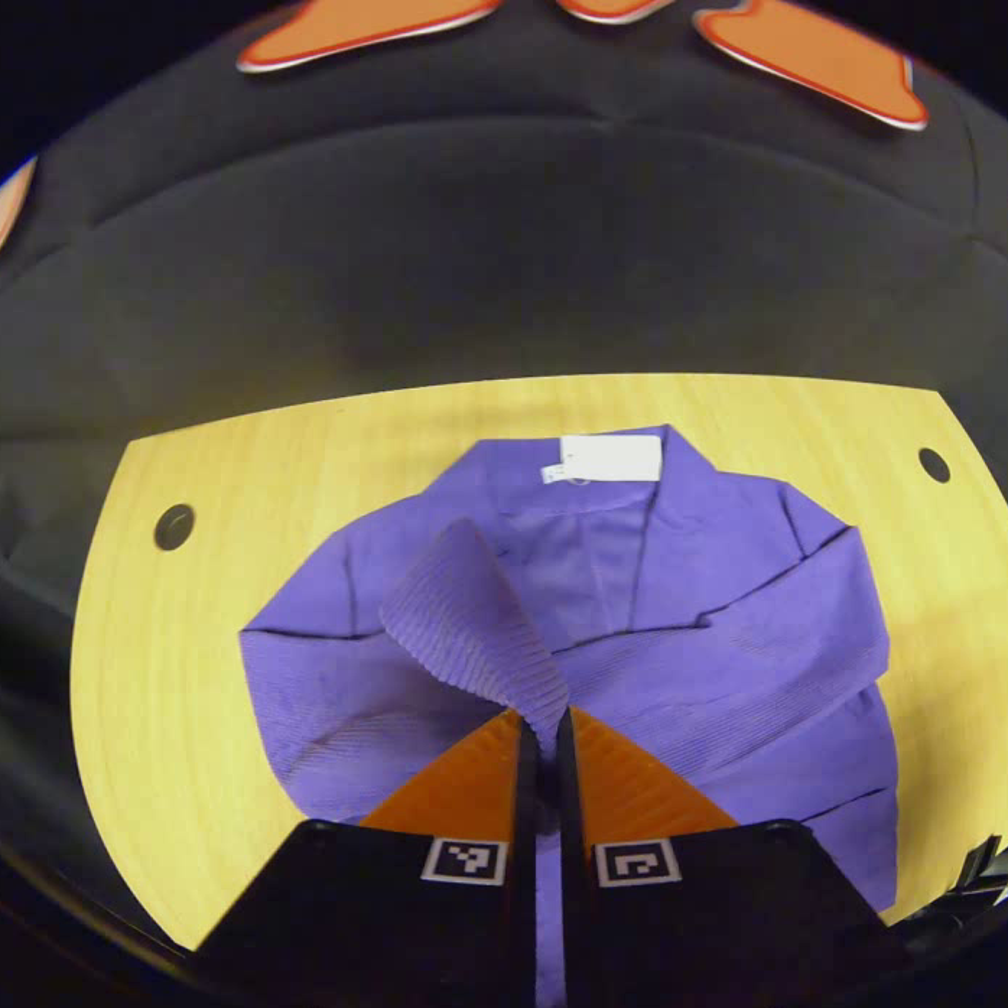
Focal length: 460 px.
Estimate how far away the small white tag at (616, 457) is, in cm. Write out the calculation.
Real size: about 8.8 cm
Edges: (562, 457), (662, 457)
Apparent size = 662 - 562 = 100 px
Depth = focal length * real size / apparent size = 460 * 8.8 / 100 = 40.5 cm
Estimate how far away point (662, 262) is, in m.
0.276
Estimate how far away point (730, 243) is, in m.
0.249
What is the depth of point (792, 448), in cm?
42.7
